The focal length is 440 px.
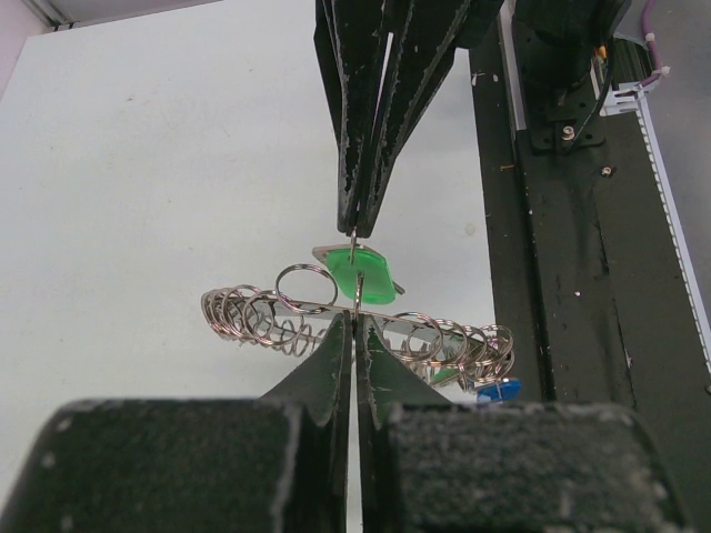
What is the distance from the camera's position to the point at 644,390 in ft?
1.13

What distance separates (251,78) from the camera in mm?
575

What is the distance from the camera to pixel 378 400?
7.7 cm

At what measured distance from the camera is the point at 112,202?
545 millimetres

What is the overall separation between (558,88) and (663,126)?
10.8 centimetres

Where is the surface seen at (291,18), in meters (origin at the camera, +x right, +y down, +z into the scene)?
(-0.095, -0.352, 0.603)

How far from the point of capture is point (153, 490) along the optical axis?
0.03m

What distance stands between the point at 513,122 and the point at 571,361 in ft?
0.84

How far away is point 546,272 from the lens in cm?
39.6

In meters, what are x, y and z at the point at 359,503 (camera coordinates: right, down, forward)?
(0.000, 0.037, 0.069)

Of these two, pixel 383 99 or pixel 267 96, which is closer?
pixel 383 99

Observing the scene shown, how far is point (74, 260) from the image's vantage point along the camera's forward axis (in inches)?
20.62

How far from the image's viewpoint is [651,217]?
1.292 feet

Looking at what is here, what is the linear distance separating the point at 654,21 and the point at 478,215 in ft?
0.99

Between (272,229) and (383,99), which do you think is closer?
(383,99)

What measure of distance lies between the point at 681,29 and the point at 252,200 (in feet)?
1.65

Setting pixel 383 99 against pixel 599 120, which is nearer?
pixel 383 99
